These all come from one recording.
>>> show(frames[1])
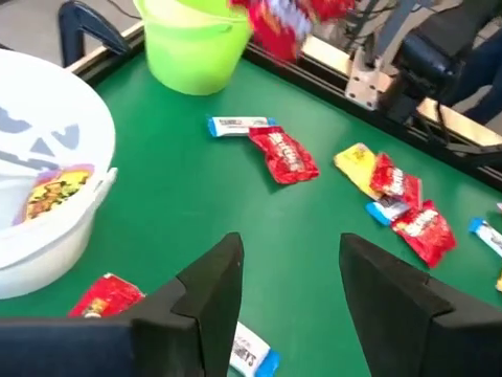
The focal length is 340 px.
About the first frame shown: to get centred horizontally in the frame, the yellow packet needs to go right.
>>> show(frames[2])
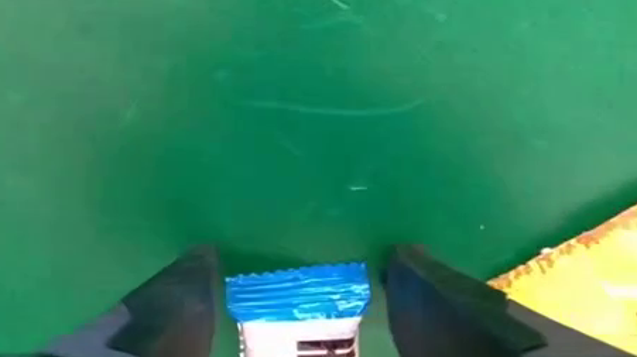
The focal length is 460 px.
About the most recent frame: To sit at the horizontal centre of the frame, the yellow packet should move left.
